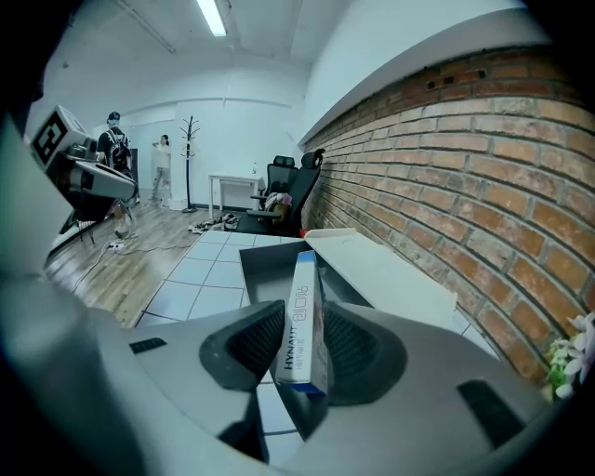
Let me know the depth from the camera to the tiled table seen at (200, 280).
roughly 20.0 cm
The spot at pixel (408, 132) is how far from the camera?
roughly 36.7 cm
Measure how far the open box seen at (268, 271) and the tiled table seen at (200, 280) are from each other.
roughly 11.9 cm
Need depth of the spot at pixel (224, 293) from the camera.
roughly 19.1 cm
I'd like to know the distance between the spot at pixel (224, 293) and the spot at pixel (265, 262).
roughly 8.3 cm
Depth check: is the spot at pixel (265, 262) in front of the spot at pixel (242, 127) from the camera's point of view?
yes
